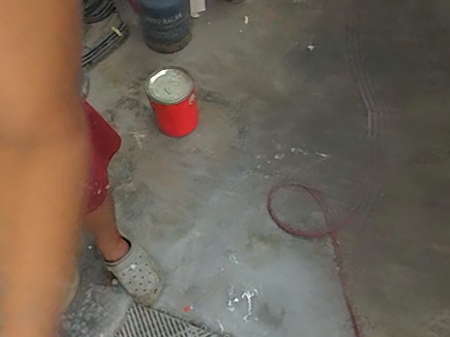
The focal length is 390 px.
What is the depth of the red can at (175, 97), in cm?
141.5
